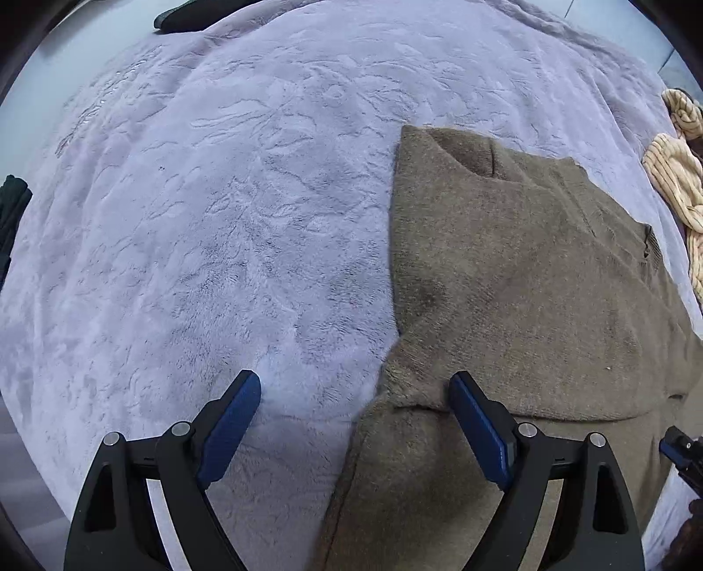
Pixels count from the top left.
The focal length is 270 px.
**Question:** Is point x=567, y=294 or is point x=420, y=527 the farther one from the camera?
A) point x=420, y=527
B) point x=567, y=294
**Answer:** B) point x=567, y=294

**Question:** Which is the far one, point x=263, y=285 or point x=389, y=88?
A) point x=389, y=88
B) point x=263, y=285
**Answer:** A) point x=389, y=88

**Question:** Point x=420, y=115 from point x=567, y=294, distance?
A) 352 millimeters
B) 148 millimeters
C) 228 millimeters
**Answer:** B) 148 millimeters

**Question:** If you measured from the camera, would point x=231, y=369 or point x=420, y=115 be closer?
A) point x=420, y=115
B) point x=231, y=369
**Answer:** B) point x=231, y=369

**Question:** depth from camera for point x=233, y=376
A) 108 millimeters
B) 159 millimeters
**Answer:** A) 108 millimeters

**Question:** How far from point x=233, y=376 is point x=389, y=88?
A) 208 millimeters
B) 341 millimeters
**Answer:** A) 208 millimeters

